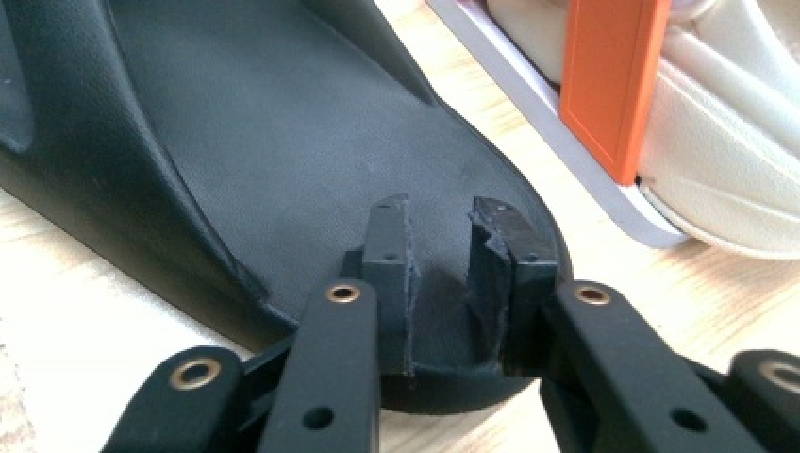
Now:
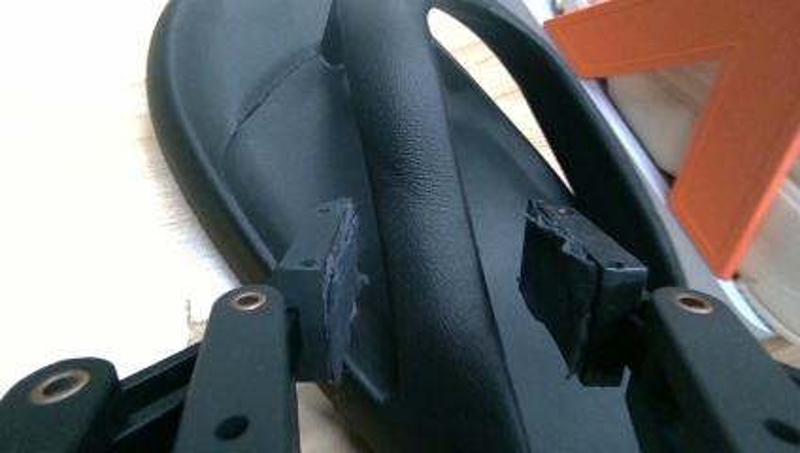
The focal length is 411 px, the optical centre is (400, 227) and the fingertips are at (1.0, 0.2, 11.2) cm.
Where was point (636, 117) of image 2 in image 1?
[517, 29]
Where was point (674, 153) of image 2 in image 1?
[557, 61]
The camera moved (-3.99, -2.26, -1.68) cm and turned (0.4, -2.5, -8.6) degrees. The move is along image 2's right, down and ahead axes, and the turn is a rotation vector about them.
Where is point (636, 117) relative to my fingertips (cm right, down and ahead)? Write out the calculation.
Match in image 1: (517, 29)
Lens distortion: small
With the camera's turn undone = (517, 29) rotated by (-0.4, 2.5, 8.6) degrees = (565, 51)
Shift in x = 565 - 636 = -71 px
Pixels from centre = 565 - 400 = 165 px
Depth = (focal length · move right - pixels from centre · move ahead) / shift = (411 · (-3.99) - 165 · (-1.68)) / (-71) = (-1639.89 - (-277.2)) / (-71) = -1362.69 / (-71) = 19.2 cm
Right of the camera ≈ 11.2 cm
Down from the camera ≈ -5.1 cm
From the fingertips = (right, down, depth) - fingertips = (11.2, -5.1, 19.2) - (1.0, 0.2, 11.2) = (10.2, -5.3, 8.0) cm
Between the fingers? no
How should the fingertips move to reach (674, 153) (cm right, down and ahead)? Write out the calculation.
Match in image 1: (557, 61)
Lens distortion: small
With the camera's turn undone = (557, 61) rotated by (-0.4, 2.5, 8.6) degrees = (601, 88)
Shift in x = 601 - 674 = -73 px
Pixels from centre = 601 - 400 = 201 px
Depth = (focal length · move right - pixels from centre · move ahead) / shift = (411 · (-3.99) - 201 · (-1.68)) / (-73) = (-1639.89 - (-337.68)) / (-73) = -1302.21 / (-73) = 17.8 cm
Right of the camera = (x - centre x) · depth / focal length = (674 - 400) · 17.8 / 411 = 11.9 cm
Down from the camera = (y - centre y) · depth / focal length = (153 - 227) · 17.8 / 411 = -3.2 cm
From the fingertips = (right, down, depth) - fingertips = (11.9, -3.2, 17.8) - (1.0, 0.2, 11.2) = (10.9, -3.4, 6.6) cm
Between the fingers? no
